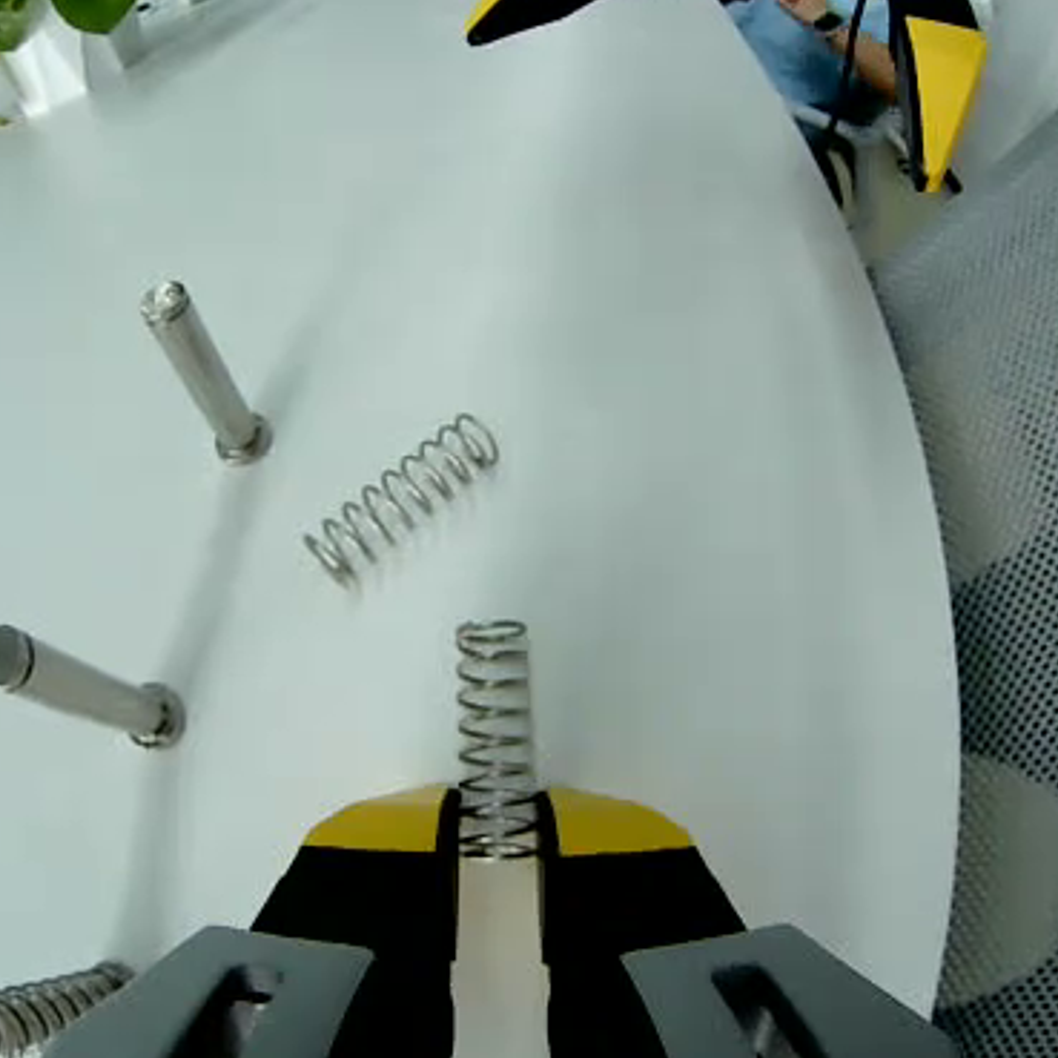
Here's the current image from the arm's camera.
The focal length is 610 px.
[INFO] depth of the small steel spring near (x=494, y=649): 5in
